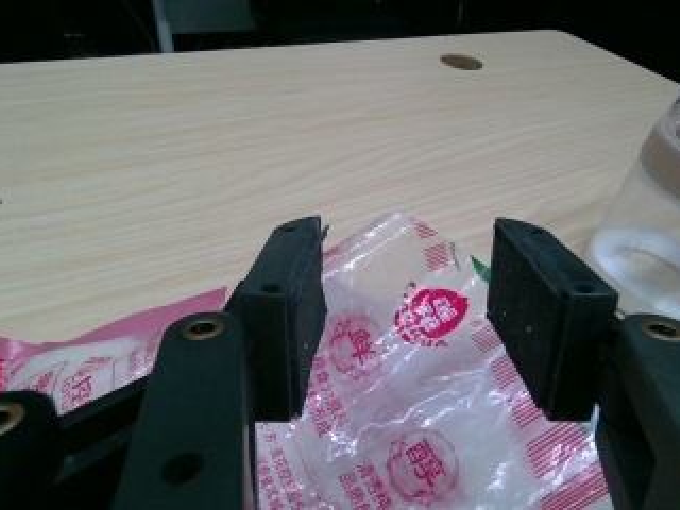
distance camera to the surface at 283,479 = 13.2 centimeters.
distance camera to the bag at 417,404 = 14.2 centimeters.
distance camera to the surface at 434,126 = 39.5 centimeters.
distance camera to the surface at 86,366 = 15.3 centimeters.
